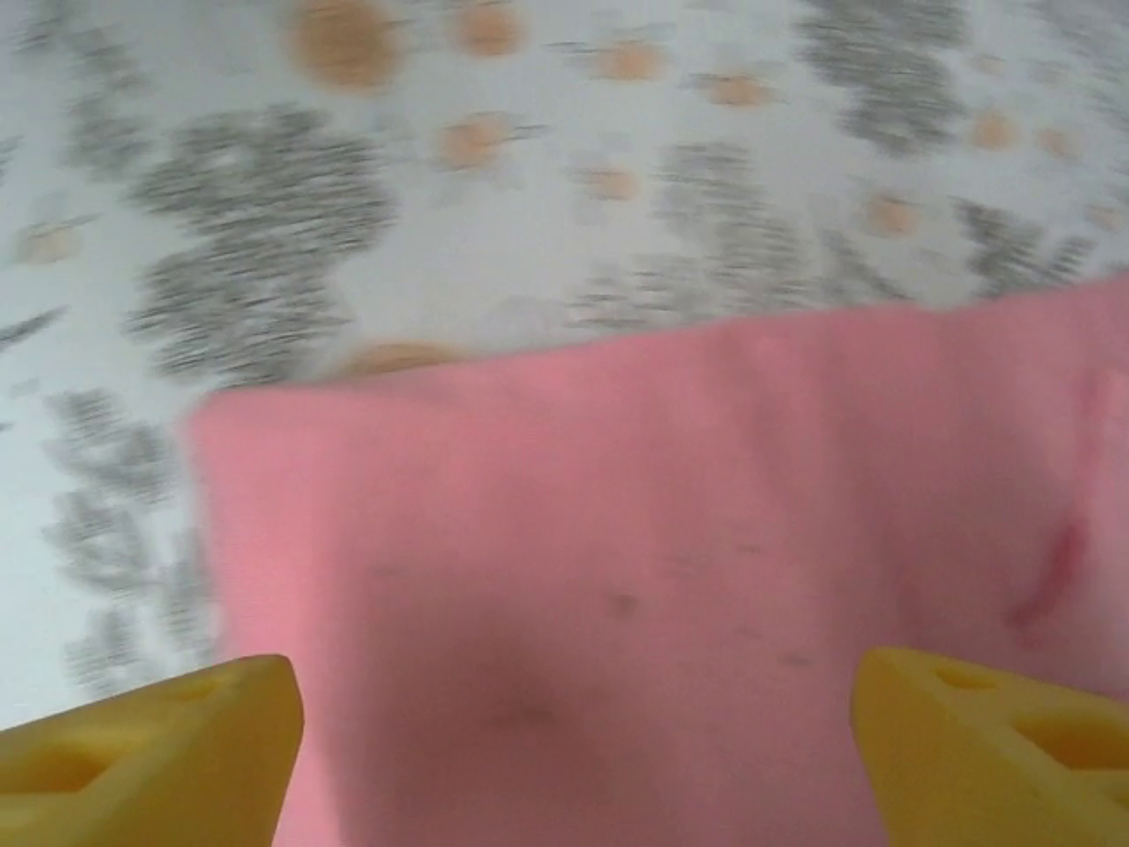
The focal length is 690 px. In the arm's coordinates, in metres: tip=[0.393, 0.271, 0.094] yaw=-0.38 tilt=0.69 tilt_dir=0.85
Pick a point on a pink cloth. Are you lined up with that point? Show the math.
Pink cloth: pixel (574, 590)
Spot straight below the gripper: (505, 643)
Offset right in the picture: about 0.015 m
Offset up in the picture: about 0.010 m
Picture right, in the arm's axes = (cos(yaw), sin(yaw)) = (cos(-0.38), sin(-0.38)) = (0.929, -0.371)
Picture up, in the arm's axes = (-sin(yaw), cos(yaw)) = (0.371, 0.929)
Move = offset right * picture right + offset up * picture up = 0.015 * (0.929, -0.371) + 0.010 * (0.371, 0.929) = (0.018, 0.004) m
Goal = tip + move = (0.393, 0.271) + (0.018, 0.004) = (0.411, 0.275) m
Distance to move = sqrt(0.018^2 + 0.004^2) = 0.018 m
Lined up (within 0.02 m)? 0.018 < 0.02, so yes
